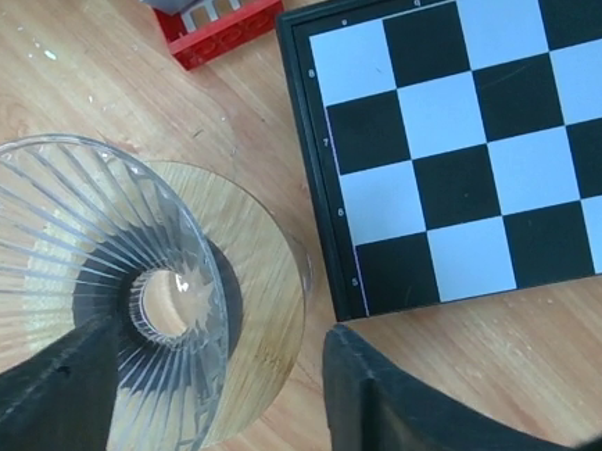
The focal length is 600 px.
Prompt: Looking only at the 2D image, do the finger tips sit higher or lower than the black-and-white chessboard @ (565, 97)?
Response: lower

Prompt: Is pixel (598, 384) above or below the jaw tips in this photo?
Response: below

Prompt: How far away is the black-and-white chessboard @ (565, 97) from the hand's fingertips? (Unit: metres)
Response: 0.223 m

